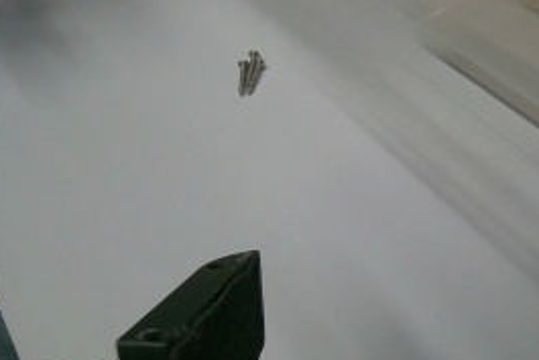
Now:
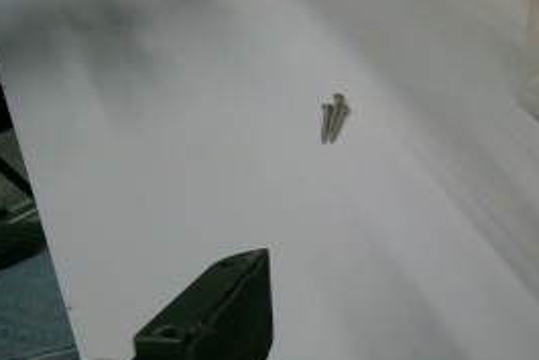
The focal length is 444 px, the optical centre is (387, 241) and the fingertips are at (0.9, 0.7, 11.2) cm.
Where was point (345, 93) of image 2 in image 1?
[260, 51]
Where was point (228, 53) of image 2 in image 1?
[144, 28]
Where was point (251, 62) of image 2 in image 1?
[166, 33]
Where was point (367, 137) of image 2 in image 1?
[284, 87]
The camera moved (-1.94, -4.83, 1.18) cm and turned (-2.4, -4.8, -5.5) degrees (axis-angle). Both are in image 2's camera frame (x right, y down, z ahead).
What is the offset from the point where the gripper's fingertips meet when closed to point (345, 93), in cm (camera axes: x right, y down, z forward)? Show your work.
Match in image 1: (260, 51)
Lens distortion: small
Corrected for the turn = (260, 51) rotated by (2.4, 4.8, 5.5) degrees = (317, 23)
Parallax in y = 23 - 93 = -70 px
Pixels from centre = 23 - 241 = -218 px
Depth = (focal length · move down - pixels from centre · move ahead) / parallax = (444 · (-4.83) - (-218) · 1.18) / (-70) = (-2144.52 - (-257.24)) / (-70) = -1887.28 / (-70) = 27.0 cm
Right of the camera = (x - centre x) · depth / focal length = (345 - 387) · 27.0 / 444 = -2.6 cm
Down from the camera = (y - centre y) · depth / focal length = (93 - 241) · 27.0 / 444 = -9.0 cm
From the fingertips = (right, down, depth) - fingertips = (-2.6, -9.0, 27.0) - (0.9, 0.7, 11.2) = (-3.5, -9.7, 15.8) cm
Would closing now pinch that exact spot? no
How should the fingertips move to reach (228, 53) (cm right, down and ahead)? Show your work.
Match in image 1: (144, 28)
Lens distortion: small
Corrected for the turn = (144, 28) rotated by (2.4, 4.8, 5.5) degrees = (207, -7)
Parallax in y = -7 - 53 = -60 px
Pixels from centre = -7 - 241 = -248 px
Depth = (focal length · move down - pixels from centre · move ahead) / parallax = (444 · (-4.83) - (-248) · 1.18) / (-60) = (-2144.52 - (-292.64)) / (-60) = -1851.88 / (-60) = 30.9 cm
Right of the camera ≈ -11.1 cm
Down from the camera ≈ -13.2 cm
From the fingertips = (right, down, depth) - fingertips = (-11.1, -13.2, 30.9) - (0.9, 0.7, 11.2) = (-12.0, -13.9, 19.7) cm
Would closing now pinch that exact spot? no
